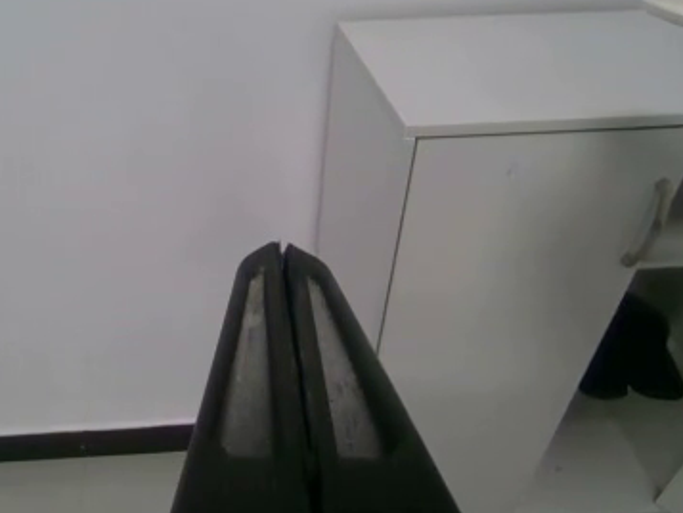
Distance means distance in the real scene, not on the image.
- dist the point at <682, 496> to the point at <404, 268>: 67.2 centimetres
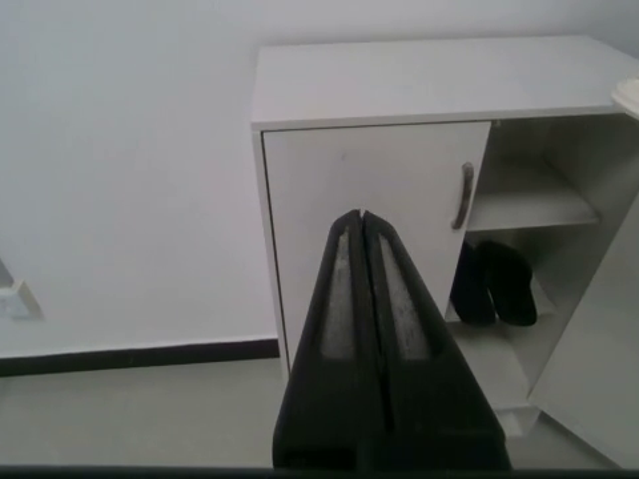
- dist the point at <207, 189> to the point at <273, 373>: 51.7 centimetres
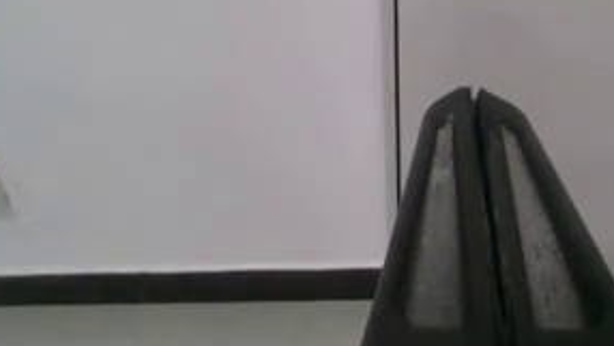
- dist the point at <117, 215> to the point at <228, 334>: 25.1 centimetres
